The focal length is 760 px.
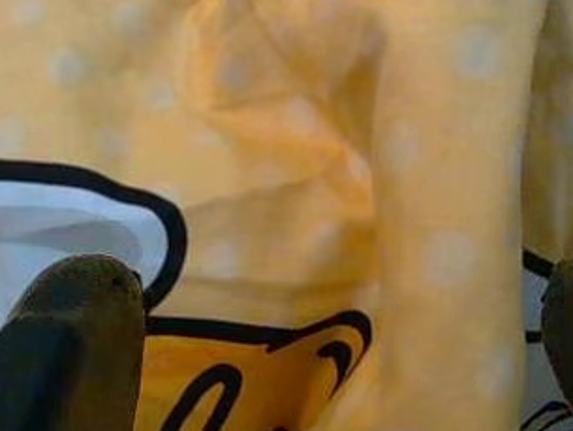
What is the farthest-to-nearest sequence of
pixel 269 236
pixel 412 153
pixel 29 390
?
1. pixel 269 236
2. pixel 412 153
3. pixel 29 390

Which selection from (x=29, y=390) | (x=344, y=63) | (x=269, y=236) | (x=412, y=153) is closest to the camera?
(x=29, y=390)

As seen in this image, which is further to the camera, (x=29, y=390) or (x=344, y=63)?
(x=344, y=63)

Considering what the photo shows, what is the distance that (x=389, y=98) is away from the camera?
0.181 m

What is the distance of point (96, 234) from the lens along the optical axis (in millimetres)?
226

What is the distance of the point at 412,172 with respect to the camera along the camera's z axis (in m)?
0.177

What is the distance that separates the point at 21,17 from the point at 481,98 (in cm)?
15.5

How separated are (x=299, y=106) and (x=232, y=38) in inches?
1.16

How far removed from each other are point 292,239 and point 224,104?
0.047 metres

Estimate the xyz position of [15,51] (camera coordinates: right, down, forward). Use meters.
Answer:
(-0.087, -0.052, 0.246)

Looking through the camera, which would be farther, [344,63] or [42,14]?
[42,14]

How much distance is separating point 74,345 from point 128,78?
0.178 metres

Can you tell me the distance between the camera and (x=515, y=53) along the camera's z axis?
0.174 meters

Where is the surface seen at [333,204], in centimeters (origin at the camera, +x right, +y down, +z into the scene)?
(1.4, -0.3, 23.3)

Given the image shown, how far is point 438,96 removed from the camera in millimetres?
175

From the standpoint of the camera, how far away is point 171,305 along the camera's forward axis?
0.746 ft

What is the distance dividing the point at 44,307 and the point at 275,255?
5.96 inches

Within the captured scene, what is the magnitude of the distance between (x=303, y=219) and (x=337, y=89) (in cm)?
4.2

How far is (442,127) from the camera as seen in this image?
0.174m

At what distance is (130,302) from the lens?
0.325 ft

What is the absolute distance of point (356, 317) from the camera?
246mm

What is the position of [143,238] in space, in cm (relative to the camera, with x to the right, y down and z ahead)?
(-4.2, 0.7, 22.6)

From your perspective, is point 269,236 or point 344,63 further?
point 269,236
